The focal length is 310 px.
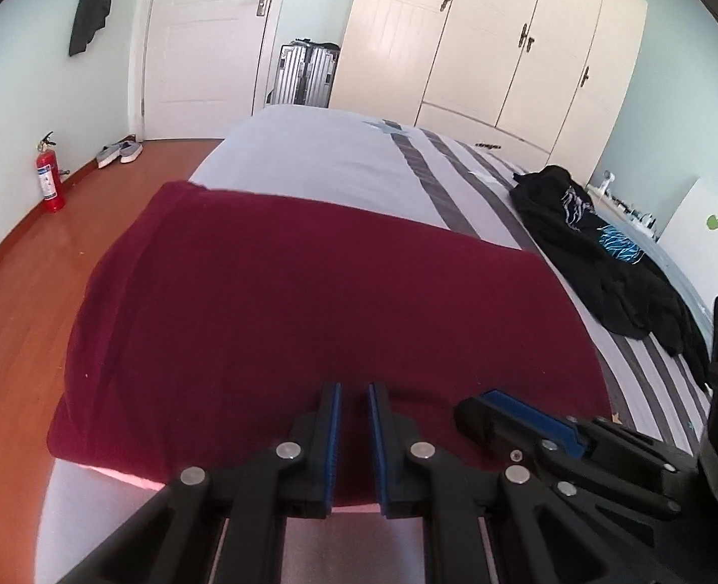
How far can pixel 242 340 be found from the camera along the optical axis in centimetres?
11.9

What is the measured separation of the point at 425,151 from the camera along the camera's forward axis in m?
0.565

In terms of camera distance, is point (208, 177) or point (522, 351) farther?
point (208, 177)

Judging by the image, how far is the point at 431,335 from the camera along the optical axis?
15.7 centimetres

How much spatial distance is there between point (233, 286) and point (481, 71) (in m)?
1.454

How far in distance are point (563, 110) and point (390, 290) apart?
168.8 centimetres

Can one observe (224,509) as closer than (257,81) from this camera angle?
Yes

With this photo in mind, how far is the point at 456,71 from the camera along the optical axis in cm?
103.6

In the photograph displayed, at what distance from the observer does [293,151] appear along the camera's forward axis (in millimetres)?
408

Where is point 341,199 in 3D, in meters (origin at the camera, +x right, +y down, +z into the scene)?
(-0.019, -0.102, 0.329)

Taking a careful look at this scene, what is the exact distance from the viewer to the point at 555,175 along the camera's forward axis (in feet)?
1.579

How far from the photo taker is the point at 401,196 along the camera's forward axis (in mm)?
374

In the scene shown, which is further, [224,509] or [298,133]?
[298,133]

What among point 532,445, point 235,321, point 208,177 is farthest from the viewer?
point 208,177

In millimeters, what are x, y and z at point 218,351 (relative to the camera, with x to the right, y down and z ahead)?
(-55, 23, 111)

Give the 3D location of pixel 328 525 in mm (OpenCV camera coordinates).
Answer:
(-14, 106, 110)

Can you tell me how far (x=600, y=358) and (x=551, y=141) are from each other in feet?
5.001

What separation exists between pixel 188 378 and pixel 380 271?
0.373 feet

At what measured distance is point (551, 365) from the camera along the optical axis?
0.167 meters

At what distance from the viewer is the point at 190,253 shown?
0.441 feet

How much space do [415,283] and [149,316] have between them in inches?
5.48

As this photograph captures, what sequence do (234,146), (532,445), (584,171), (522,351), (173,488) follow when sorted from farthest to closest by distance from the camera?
1. (584,171)
2. (234,146)
3. (522,351)
4. (532,445)
5. (173,488)

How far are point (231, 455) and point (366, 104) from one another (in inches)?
53.48
